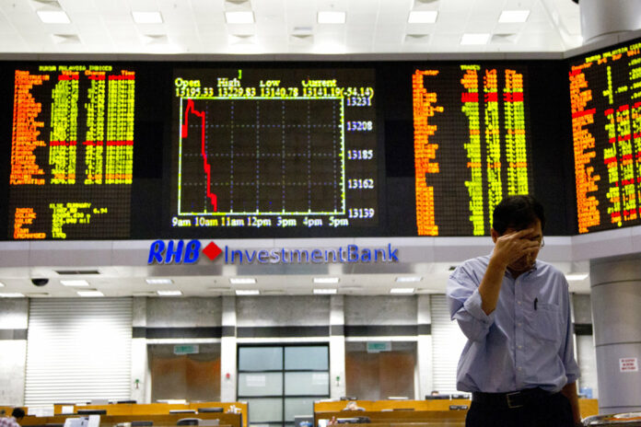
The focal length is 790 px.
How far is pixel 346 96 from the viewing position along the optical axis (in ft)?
37.1

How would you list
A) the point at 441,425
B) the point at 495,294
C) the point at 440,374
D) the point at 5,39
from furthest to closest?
the point at 440,374 > the point at 5,39 > the point at 441,425 > the point at 495,294

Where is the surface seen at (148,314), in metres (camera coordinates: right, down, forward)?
(-3.95, 2.32, 18.12)

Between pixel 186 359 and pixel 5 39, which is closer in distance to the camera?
pixel 5 39

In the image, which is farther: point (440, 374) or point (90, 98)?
point (440, 374)

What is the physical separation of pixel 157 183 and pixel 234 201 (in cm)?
111

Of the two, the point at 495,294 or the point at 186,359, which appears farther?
the point at 186,359

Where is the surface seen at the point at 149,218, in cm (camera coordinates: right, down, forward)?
(-237, 7, 1094)

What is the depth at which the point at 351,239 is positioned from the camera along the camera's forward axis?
1095 centimetres

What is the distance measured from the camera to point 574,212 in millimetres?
10797

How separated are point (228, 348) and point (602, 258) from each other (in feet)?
31.2

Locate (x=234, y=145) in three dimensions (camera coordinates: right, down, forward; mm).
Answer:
(-1207, -949, 11047)

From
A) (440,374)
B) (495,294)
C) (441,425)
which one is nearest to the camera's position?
(495,294)

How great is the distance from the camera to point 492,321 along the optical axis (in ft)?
7.69

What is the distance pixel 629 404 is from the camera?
10398mm

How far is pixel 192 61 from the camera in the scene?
11445mm

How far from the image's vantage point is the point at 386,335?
18109mm

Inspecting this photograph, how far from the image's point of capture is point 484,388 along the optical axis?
2420 mm

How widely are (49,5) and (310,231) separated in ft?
18.6

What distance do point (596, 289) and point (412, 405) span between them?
4.93m

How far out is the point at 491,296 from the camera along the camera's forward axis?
2.28 metres

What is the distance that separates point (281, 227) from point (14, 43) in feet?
21.5

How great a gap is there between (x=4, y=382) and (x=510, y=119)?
42.4 feet
